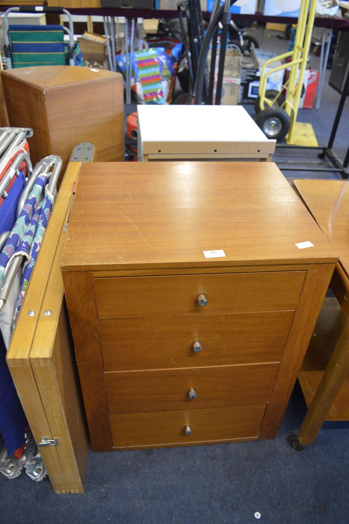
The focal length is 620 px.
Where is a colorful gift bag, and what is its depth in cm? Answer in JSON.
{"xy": [150, 76], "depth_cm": 397.8}
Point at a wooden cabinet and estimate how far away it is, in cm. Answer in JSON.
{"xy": [189, 300], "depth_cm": 138.8}
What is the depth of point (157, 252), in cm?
131.9
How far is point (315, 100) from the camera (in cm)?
439.9
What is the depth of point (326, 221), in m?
1.602
